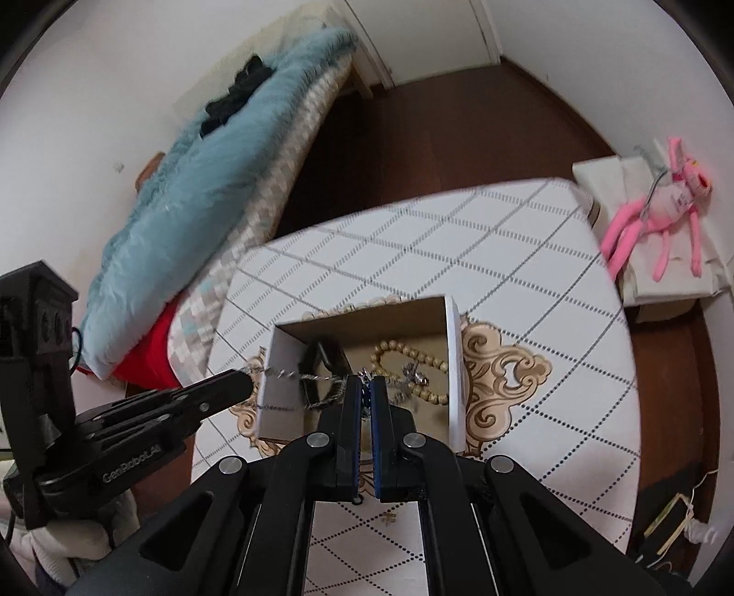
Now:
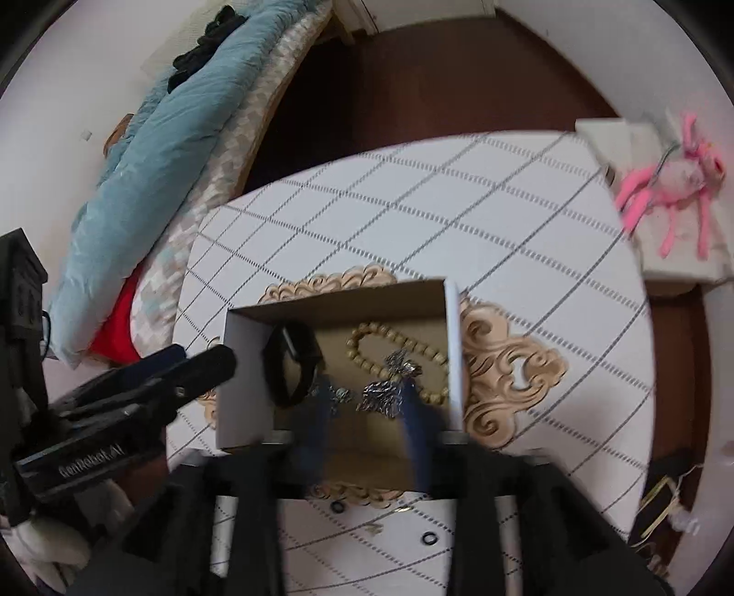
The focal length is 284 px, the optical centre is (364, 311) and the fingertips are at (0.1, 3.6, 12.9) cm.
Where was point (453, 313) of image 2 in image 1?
[452, 324]
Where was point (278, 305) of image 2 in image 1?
[317, 321]
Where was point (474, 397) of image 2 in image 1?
[474, 395]
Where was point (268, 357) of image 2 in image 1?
[303, 370]
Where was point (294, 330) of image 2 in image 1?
[327, 344]
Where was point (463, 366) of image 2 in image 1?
[463, 371]
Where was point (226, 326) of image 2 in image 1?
[271, 339]
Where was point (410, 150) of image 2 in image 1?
[423, 203]
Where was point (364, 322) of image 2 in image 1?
[384, 341]
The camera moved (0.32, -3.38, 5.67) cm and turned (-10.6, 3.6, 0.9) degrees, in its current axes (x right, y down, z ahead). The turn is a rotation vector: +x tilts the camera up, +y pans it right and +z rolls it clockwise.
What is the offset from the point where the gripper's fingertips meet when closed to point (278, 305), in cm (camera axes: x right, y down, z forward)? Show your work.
Same point in image 1: (317, 321)
Lens distortion: small
With the camera's turn undone = (317, 321) rotated by (10.6, -3.6, -0.9) degrees = (298, 269)
Shift in y = 269 − 305 = -36 px
Pixels from centre = 269 − 311 = -42 px
Depth = (focal length × move down − pixels from centre × move ahead) ÷ shift = (284 × (-3.38) − (-42) × 5.67) ÷ (-36) = (-959.92 − (-238.14)) ÷ (-36) = -721.78 ÷ (-36) = 20.0 cm
Right of the camera ≈ -6.3 cm
Down from the camera ≈ -0.5 cm
Offset = (right, down, depth) − fingertips = (-6.3, -0.5, 20.0) − (0.1, 3.6, 12.9) = (-6.4, -4.1, 7.1) cm
Between the fingers? no
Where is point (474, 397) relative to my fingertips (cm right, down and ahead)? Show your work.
Same point in image 1: (474, 395)
Lens distortion: small
With the camera's turn undone = (474, 395) rotated by (10.6, -3.6, -0.9) degrees = (451, 338)
Shift in y = 338 − 397 = -59 px
Pixels from centre = 338 − 311 = 27 px
Depth = (focal length × move down − pixels from centre × move ahead) ÷ shift = (284 × (-3.38) − 27 × 5.67) ÷ (-59) = (-959.92 − 153.09) ÷ (-59) = -1113.01 ÷ (-59) = 18.9 cm
Right of the camera ≈ 7.9 cm
Down from the camera ≈ 6.2 cm
Offset = (right, down, depth) − fingertips = (7.9, 6.2, 18.9) − (0.1, 3.6, 12.9) = (7.8, 2.6, 6.0) cm
Between the fingers? no
